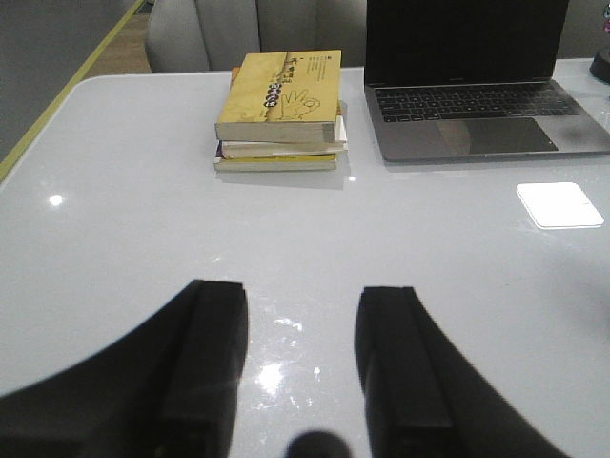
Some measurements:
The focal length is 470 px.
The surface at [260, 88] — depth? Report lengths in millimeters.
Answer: 627mm.
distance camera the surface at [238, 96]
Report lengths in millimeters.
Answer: 612mm.
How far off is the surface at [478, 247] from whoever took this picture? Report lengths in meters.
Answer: 0.481m.
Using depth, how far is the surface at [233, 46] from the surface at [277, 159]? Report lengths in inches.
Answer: 22.0in.
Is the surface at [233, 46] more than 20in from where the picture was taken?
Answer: Yes.
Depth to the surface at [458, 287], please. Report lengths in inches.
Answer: 17.4in.
